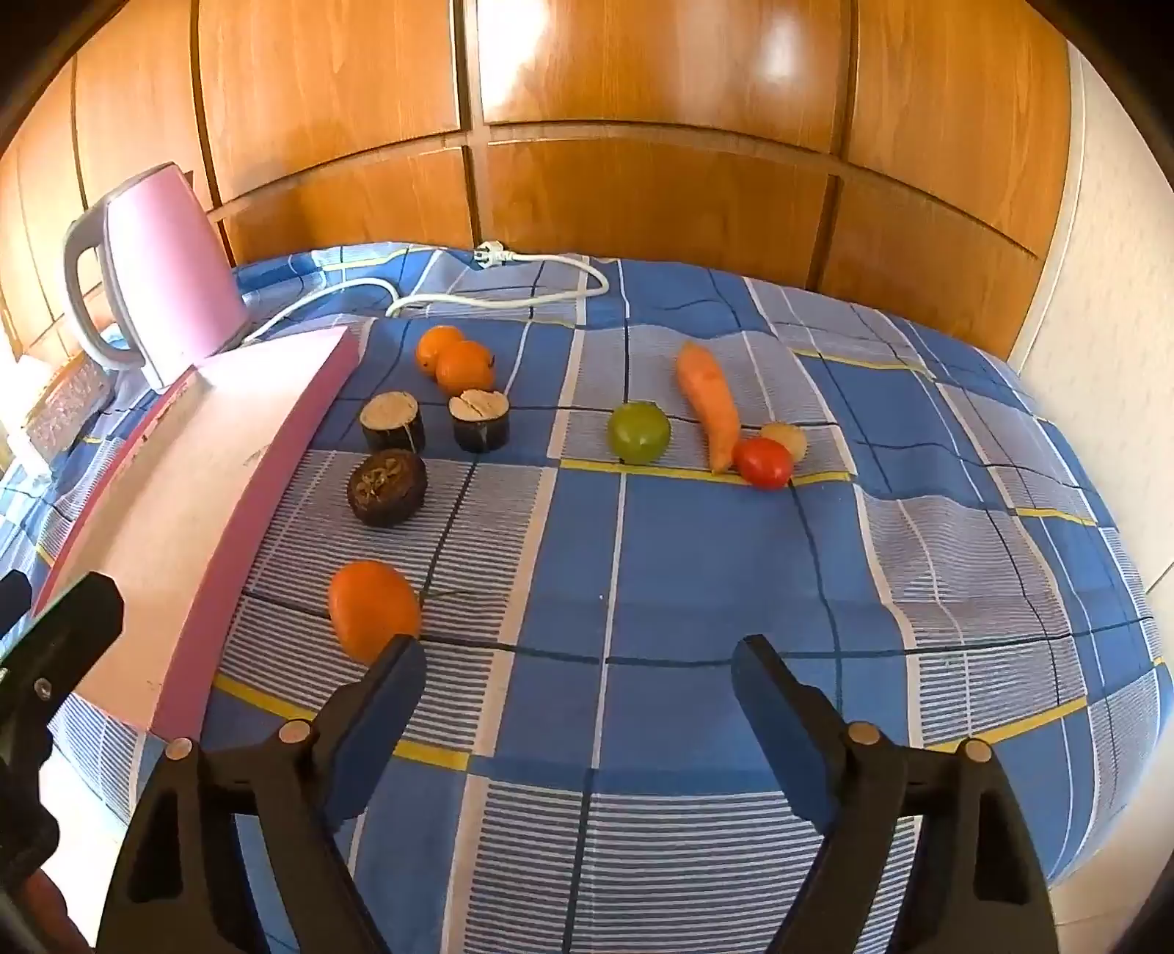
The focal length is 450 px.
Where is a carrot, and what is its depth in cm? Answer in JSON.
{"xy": [698, 372], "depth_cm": 26.0}
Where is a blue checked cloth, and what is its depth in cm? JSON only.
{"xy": [577, 789], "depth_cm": 13.0}
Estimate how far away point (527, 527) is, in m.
0.21
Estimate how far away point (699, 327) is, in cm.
33.2
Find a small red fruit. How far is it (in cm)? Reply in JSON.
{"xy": [764, 461], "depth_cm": 21.7}
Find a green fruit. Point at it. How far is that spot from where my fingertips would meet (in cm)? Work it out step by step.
Where the fingertips would meet: pixel (580, 635), depth ≈ 12.9 cm
Green fruit: pixel (637, 428), depth ≈ 22.4 cm
Forward = object depth - fingertip depth = 22.4 - 12.9 = 9.5 cm
Right of the fingertips ≈ 3.0 cm
Down from the fingertips ≈ -7.8 cm
Total distance = sqrt(forward^2 + right^2 + down^2) = sqrt(9.5^2 + 3.0^2 + (-7.8)^2) = 12.7 cm
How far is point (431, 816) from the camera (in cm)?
12.1
